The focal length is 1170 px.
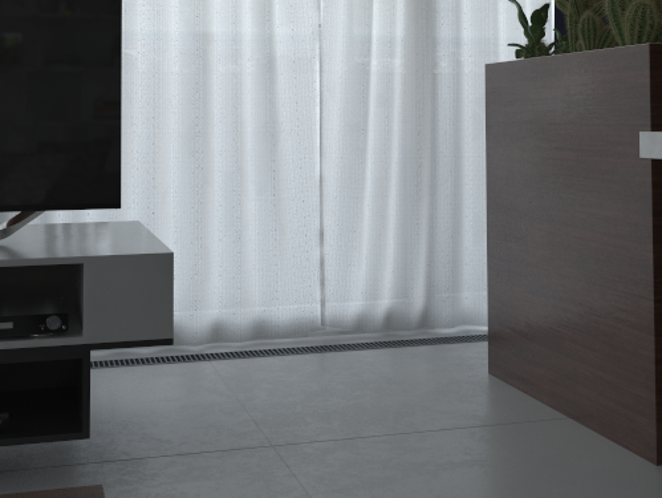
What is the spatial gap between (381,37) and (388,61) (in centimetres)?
10

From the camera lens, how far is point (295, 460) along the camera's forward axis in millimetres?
2862

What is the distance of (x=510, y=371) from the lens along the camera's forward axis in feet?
11.7

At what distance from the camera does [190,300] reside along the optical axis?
4.20m

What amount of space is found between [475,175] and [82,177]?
6.61ft

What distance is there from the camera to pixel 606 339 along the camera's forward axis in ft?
9.64

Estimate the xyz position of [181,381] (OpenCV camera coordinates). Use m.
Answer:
(-0.45, 0.39, 3.71)

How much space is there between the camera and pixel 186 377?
12.4 ft

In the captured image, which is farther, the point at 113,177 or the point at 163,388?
the point at 163,388

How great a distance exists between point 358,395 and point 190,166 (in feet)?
3.69

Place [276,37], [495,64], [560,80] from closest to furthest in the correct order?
[560,80] → [495,64] → [276,37]

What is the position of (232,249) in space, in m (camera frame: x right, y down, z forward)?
(-0.35, 0.00, 4.23)

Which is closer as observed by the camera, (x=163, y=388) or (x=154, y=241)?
(x=154, y=241)

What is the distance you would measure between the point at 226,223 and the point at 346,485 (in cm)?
173

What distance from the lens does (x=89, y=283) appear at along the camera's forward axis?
2608 mm

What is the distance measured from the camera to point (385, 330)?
447cm

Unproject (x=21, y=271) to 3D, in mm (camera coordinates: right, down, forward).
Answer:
(-768, 49, 3025)

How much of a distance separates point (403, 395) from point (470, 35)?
1570mm

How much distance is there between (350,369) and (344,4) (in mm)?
1353

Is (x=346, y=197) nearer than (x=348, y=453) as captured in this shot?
No

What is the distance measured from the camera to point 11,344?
8.48ft

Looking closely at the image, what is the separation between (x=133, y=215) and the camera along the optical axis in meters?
4.16

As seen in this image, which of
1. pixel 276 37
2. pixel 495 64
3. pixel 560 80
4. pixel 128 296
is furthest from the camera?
pixel 276 37
